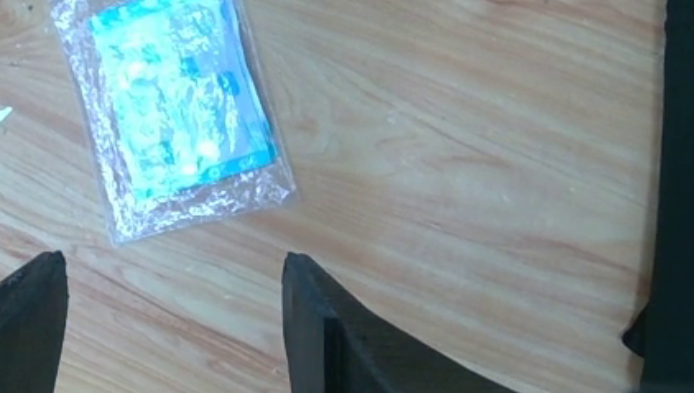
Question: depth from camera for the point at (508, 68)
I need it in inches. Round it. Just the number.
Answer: 12

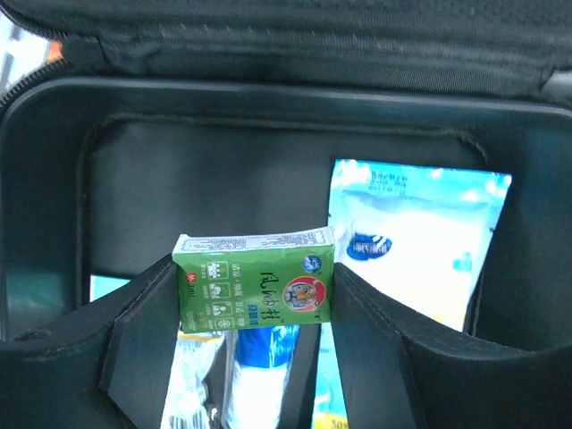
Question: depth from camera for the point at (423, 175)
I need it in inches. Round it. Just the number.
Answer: 9

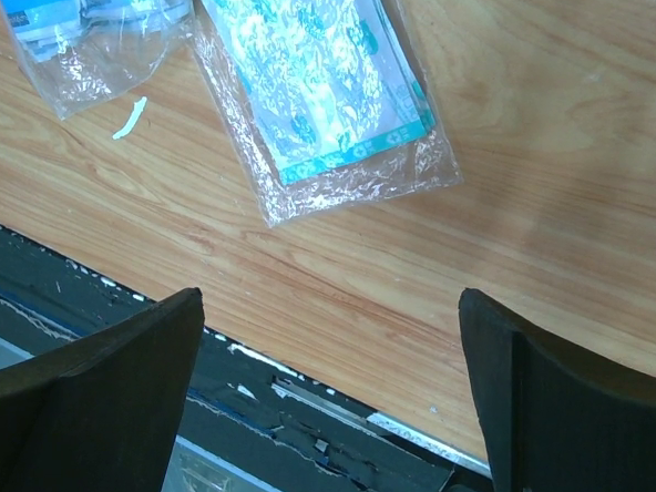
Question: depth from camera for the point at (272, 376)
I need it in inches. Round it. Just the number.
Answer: 11

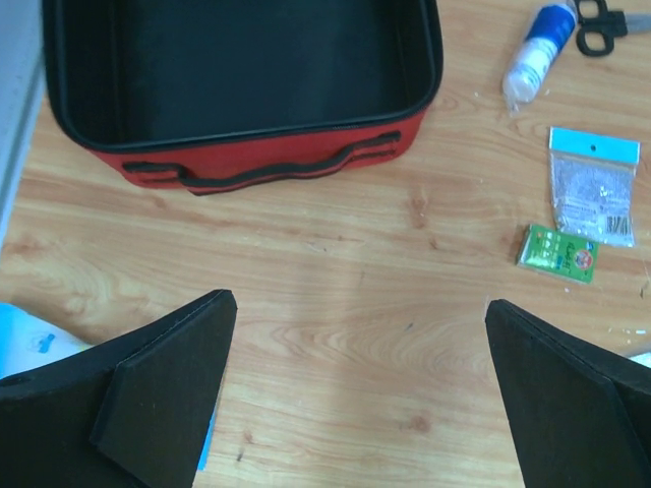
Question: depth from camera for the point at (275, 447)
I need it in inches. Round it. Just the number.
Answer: 13

